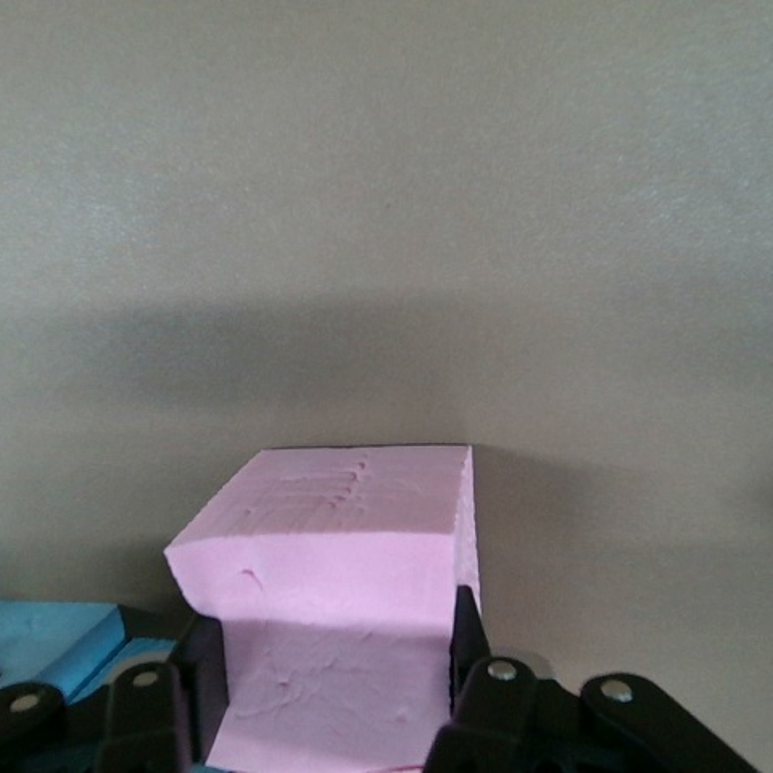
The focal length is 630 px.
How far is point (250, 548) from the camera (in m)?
0.128
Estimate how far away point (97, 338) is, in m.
0.196
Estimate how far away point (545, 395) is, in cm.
17.2
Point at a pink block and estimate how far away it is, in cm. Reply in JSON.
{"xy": [329, 556], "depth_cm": 12.6}
